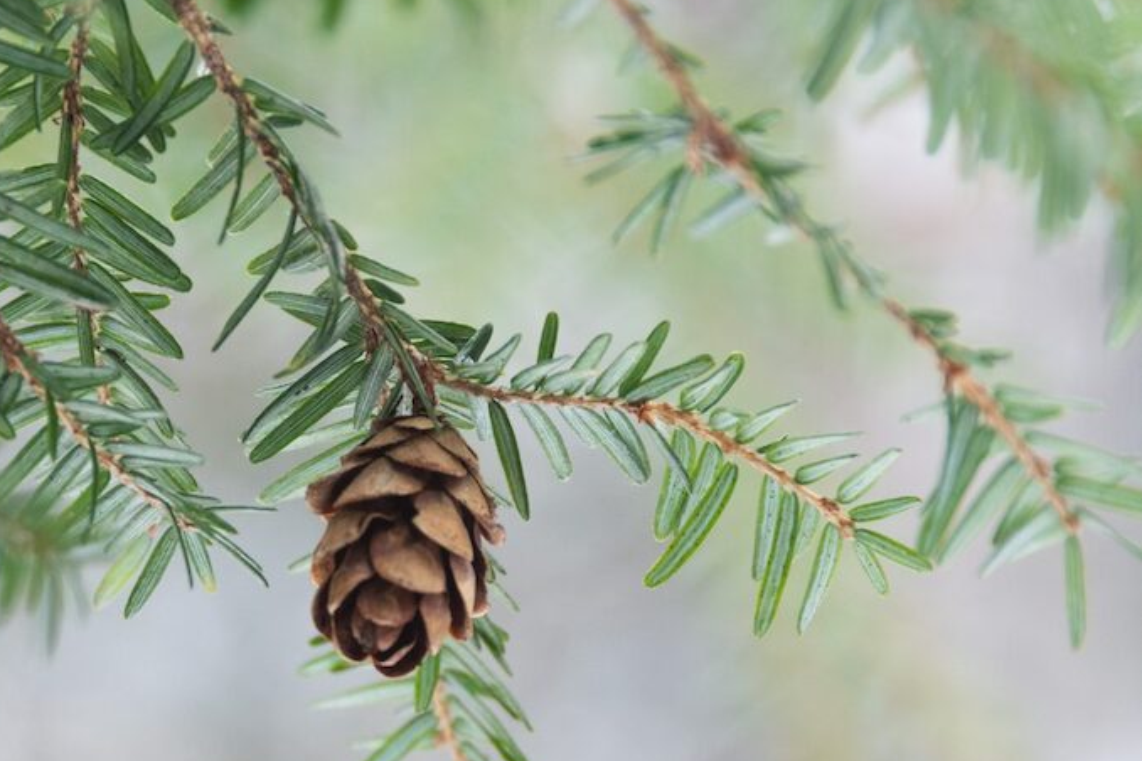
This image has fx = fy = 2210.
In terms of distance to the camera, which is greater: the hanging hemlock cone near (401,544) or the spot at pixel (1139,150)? I think the spot at pixel (1139,150).
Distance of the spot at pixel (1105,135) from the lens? Its depth is about 21.7 cm.
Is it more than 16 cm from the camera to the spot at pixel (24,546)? Yes
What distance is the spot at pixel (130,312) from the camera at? Maybe 16.6 cm.
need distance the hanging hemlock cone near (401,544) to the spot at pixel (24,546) About 8.0 cm apart.
